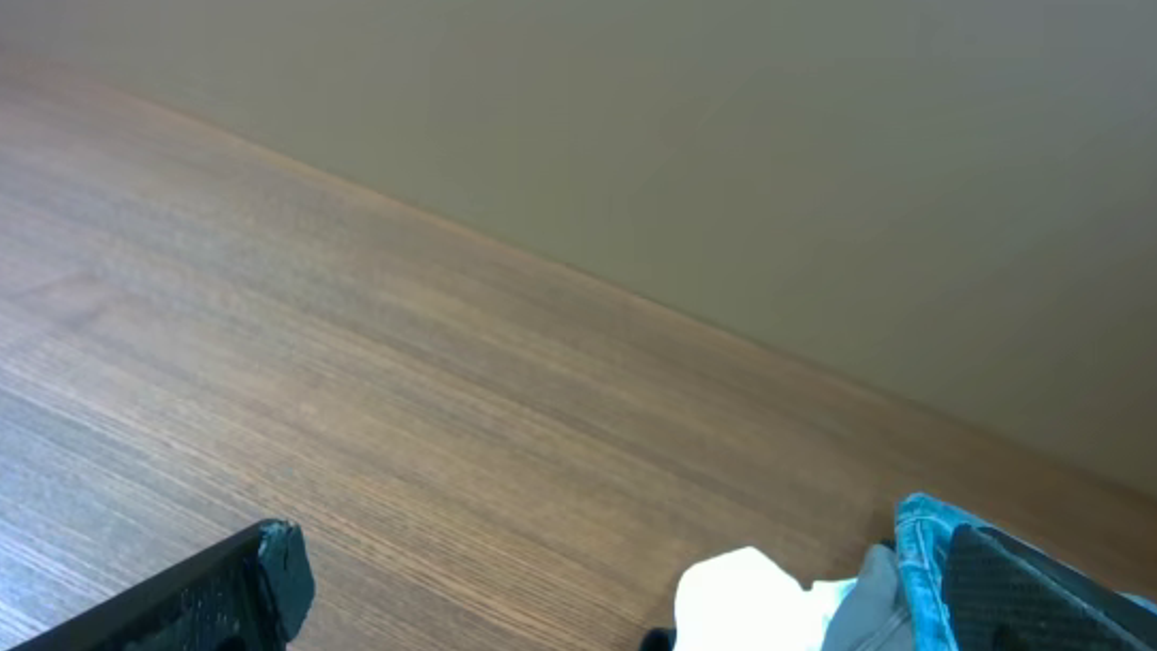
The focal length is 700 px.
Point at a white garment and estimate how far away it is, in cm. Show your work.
Position in the image: (750, 622)
Edges: (675, 612), (822, 638)
Span in the image = √((822 - 675)² + (638 - 612)²) = 149 px
Real span ≈ 6.9 cm
Distance = focal length · real span / span in the image = 700 · 6.9 / 149 = 32.4 cm
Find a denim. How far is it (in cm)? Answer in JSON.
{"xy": [929, 519], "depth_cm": 40.6}
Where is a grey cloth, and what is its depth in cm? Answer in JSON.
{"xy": [869, 637], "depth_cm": 31.3}
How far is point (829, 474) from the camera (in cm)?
47.4
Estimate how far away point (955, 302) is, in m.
0.57
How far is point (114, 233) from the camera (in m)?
0.47
